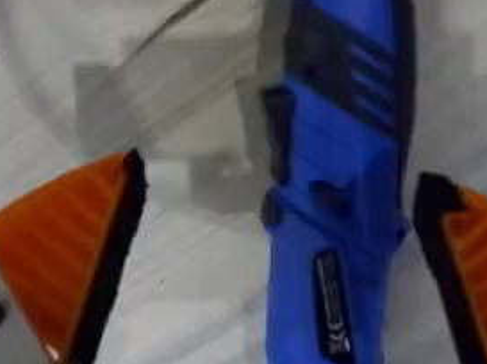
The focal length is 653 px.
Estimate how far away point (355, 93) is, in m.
0.21
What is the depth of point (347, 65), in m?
0.21
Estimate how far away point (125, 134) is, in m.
0.25
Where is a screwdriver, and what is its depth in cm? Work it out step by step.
Pixel: (330, 177)
Endpoints: (266, 193), (400, 198)
Size in pixels = sqrt((400 - 266)**2 + (198 - 193)**2) = 134 px
True size ~ 4.8 cm
Depth = focal length * true size / size in pixels = 653 * 4.8 / 134 = 23.4 cm
